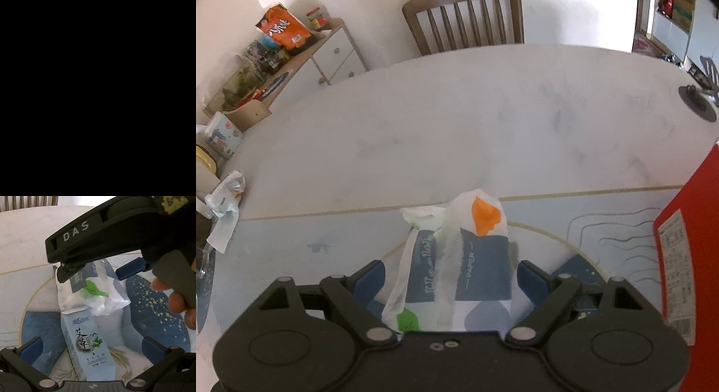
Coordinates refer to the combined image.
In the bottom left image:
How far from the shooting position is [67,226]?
0.10 meters

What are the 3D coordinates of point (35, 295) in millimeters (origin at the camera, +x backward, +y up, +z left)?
(-202, -1, 86)

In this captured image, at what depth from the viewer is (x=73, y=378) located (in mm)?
145

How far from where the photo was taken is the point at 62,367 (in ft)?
0.49

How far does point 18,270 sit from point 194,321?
0.25 meters

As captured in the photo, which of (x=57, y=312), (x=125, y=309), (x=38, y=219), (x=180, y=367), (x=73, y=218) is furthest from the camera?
(x=73, y=218)

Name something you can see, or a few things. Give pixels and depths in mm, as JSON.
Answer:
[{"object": "pale blue carton", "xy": [88, 345], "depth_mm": 139}]

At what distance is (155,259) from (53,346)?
140 millimetres

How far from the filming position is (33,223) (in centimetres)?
33.2

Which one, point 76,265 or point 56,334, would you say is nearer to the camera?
point 76,265

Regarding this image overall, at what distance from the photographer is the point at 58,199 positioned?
884 millimetres

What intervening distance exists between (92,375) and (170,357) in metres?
0.07

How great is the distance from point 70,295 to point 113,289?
0.05 meters

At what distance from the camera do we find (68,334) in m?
0.14

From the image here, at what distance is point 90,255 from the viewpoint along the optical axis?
118mm

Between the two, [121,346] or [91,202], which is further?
[91,202]

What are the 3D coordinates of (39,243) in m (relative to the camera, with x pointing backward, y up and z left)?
(-0.282, 0.102, 0.116)

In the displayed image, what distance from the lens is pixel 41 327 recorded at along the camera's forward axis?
0.571 feet
